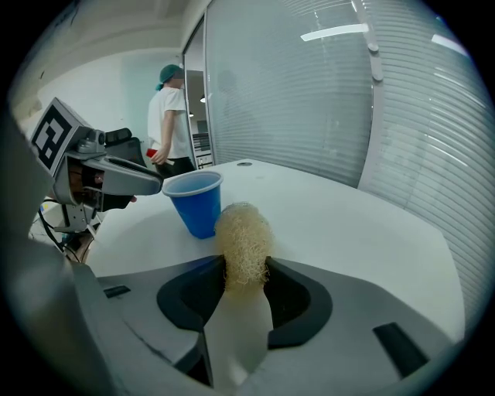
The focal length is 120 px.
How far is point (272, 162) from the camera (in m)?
0.54
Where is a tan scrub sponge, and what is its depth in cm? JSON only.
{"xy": [244, 237], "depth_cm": 9.7}
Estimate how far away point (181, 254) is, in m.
0.13
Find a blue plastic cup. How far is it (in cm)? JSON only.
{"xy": [193, 192], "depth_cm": 10.6}
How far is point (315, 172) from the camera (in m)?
0.39
